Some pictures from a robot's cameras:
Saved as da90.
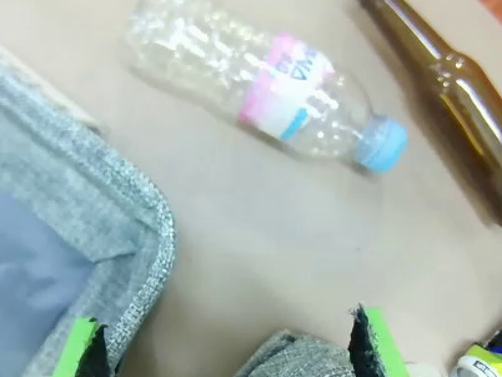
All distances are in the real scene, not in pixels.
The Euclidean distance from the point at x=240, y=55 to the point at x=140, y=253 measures 5.1 inches.
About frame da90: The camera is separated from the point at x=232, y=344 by 10.1 inches.
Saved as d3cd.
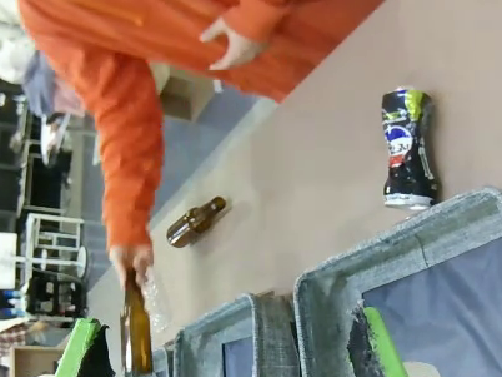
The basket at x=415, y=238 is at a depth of 17.9 inches.
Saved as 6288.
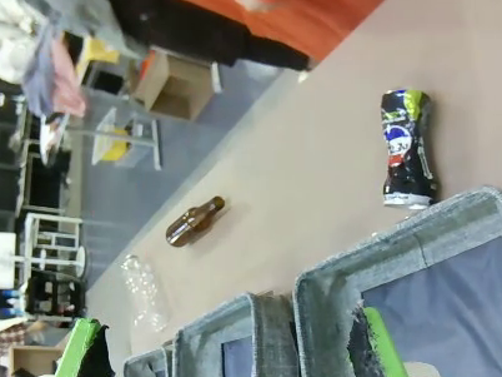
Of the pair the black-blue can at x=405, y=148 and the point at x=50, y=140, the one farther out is the point at x=50, y=140.
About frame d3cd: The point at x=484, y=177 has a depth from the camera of 17.1 inches.
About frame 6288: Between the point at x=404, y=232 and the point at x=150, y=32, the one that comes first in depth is the point at x=404, y=232.
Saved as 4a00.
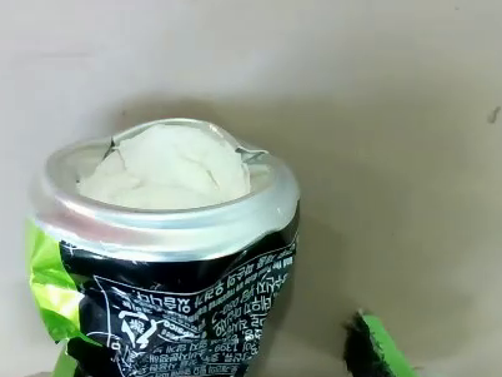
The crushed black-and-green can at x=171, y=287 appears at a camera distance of 3.5 inches.
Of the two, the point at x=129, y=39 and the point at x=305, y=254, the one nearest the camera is the point at x=129, y=39.
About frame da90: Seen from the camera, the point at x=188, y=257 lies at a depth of 10.2 inches.
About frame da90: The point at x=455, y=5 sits 13.5 inches from the camera.
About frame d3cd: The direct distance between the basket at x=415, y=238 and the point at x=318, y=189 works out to 8.7 inches.
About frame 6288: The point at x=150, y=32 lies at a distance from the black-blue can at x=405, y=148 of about 44.2 inches.
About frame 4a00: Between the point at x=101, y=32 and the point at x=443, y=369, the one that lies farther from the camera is the point at x=443, y=369.
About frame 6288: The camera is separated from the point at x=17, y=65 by 147.1 inches.
